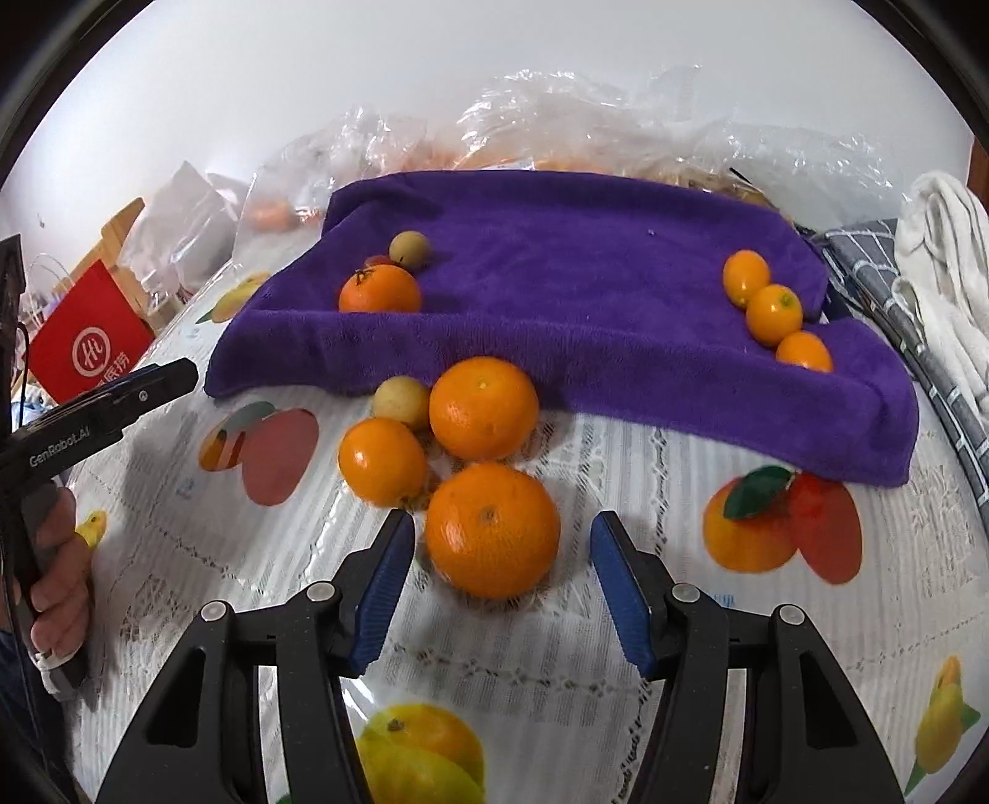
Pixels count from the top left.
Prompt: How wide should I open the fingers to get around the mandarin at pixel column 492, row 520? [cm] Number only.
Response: 3.9

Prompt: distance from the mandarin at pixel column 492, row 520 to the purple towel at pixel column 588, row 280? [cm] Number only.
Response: 16.0

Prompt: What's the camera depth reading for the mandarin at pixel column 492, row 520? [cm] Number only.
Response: 10.0

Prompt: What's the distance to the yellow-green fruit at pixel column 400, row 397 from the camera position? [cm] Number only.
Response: 14.1

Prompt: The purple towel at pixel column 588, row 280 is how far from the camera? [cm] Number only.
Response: 20.6

